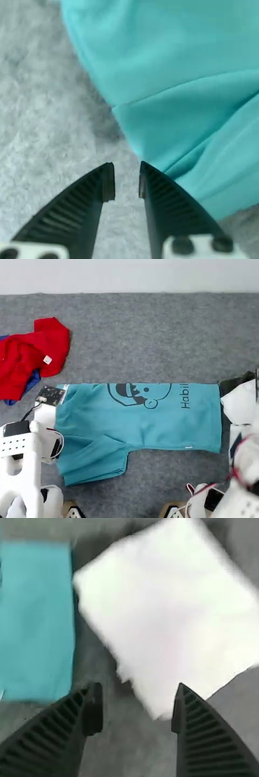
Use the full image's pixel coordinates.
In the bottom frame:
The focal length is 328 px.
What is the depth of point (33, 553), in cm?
30.2
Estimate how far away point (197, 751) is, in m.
0.093
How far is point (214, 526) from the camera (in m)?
0.348
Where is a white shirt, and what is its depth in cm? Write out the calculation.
Position in the image: (177, 631)
Edges: (131, 535), (223, 685)
Apparent span = sqrt((223 - 131)^2 + (685 - 535)^2) = 176 px
Real span: about 15.4 cm
Depth = focal length * real span / apparent span = 328 * 15.4 / 176 = 28.7 cm
